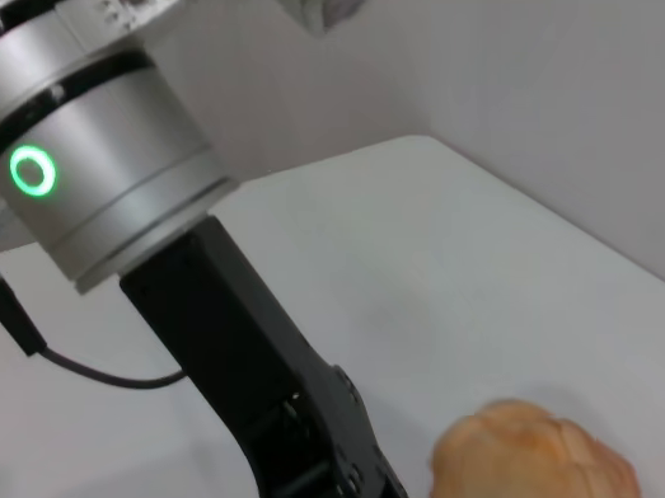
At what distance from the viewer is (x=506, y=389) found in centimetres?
45.5

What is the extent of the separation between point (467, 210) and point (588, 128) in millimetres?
124

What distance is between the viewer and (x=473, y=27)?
633 millimetres

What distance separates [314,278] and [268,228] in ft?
0.285

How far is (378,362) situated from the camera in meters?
0.483

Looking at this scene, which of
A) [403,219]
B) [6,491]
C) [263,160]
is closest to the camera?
[6,491]

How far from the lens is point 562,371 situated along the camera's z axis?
0.459 metres

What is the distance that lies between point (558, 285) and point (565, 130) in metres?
0.122

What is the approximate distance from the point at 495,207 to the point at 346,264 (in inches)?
5.66

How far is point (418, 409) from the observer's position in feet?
1.460

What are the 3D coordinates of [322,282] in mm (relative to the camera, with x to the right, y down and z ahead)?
(-7, 25, 559)

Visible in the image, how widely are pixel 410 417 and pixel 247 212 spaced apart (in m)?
0.275

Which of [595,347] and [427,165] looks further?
[427,165]

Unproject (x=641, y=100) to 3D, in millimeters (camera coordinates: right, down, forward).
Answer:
(200, -96, 493)

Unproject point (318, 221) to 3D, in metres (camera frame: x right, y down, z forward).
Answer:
(-0.012, -0.023, 0.632)

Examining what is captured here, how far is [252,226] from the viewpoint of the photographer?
63.6cm

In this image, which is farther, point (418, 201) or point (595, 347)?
point (418, 201)

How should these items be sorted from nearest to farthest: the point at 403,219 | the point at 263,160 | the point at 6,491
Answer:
1. the point at 6,491
2. the point at 403,219
3. the point at 263,160

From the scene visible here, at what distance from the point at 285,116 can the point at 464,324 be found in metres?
0.573

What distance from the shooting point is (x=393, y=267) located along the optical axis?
0.569m

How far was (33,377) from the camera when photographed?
51.0 cm

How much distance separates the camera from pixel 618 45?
1.622ft
